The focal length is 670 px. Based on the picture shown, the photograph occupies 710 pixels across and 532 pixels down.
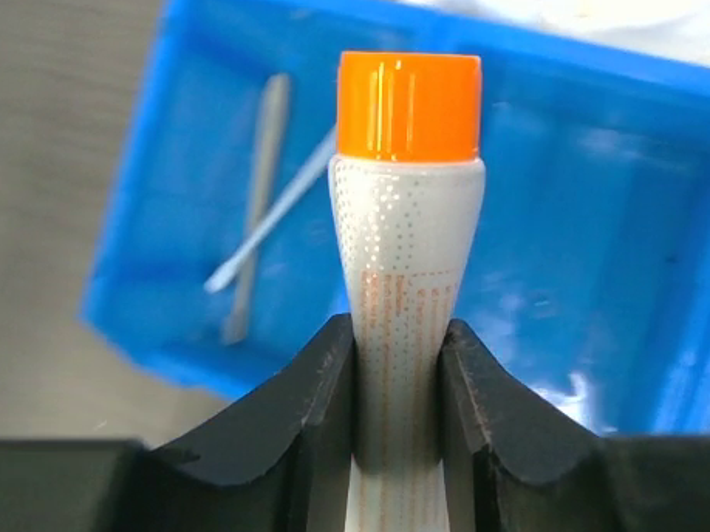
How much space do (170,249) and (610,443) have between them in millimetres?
405

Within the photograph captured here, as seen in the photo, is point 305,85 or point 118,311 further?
point 305,85

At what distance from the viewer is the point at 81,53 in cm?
51.8

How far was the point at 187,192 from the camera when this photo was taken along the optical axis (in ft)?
1.370

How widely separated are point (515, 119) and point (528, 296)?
0.108 meters

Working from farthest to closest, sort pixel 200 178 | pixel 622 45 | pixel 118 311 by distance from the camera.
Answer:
pixel 200 178 → pixel 118 311 → pixel 622 45

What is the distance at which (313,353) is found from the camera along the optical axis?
117 mm

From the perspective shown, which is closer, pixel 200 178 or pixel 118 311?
pixel 118 311

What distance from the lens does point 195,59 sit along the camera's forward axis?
0.381m

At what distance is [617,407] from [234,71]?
1.007 ft

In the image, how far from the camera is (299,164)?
1.479 feet

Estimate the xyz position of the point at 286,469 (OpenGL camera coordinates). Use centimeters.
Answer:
(-0.7, -2.1, -7.0)

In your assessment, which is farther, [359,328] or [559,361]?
[559,361]

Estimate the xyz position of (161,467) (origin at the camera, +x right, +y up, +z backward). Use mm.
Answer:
(-11, -12, -41)

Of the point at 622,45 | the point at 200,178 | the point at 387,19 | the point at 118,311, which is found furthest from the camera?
the point at 200,178

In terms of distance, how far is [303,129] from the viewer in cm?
45.0

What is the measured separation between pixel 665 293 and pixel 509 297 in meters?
0.090

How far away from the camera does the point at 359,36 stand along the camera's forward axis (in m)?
0.346

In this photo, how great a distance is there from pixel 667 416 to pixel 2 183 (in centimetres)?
50.4

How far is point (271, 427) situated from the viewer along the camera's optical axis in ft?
0.279

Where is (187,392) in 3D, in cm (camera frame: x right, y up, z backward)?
(-11.6, -8.8, -48.3)

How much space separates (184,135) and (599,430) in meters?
0.297

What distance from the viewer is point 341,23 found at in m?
0.339
